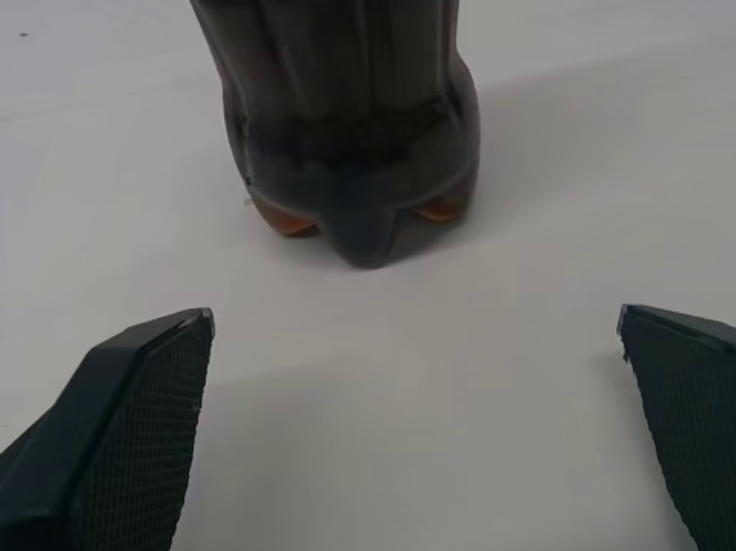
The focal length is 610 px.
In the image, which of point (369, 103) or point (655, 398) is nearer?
point (655, 398)

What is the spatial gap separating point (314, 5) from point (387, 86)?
0.073 ft

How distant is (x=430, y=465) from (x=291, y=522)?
27mm

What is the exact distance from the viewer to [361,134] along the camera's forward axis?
0.12 meters

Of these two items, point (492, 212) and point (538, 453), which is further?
point (492, 212)

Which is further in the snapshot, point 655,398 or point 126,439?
point 655,398

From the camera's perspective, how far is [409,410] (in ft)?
0.39

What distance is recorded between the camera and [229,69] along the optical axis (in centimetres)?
12.6

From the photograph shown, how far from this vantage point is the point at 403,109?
0.412 feet

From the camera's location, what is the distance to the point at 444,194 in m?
0.14

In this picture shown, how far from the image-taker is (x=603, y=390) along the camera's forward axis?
0.375 ft

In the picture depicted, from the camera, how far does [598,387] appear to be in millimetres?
115

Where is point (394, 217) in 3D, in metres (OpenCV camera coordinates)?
(0.006, -0.013, 0.137)

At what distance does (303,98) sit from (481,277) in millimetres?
58

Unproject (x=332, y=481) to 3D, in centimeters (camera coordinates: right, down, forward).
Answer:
(-0.6, 3.6, 10.6)

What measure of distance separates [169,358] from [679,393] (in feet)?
0.23

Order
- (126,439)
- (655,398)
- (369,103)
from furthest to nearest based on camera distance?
(369,103), (655,398), (126,439)

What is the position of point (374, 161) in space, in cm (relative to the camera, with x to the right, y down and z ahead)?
(0.1, -2.4, 12.8)

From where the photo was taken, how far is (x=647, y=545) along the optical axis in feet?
0.30

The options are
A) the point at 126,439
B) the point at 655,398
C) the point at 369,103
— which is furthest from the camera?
the point at 369,103

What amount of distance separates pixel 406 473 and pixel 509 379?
0.03m

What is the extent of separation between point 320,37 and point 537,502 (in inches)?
3.58

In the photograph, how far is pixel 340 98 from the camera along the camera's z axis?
12.1cm
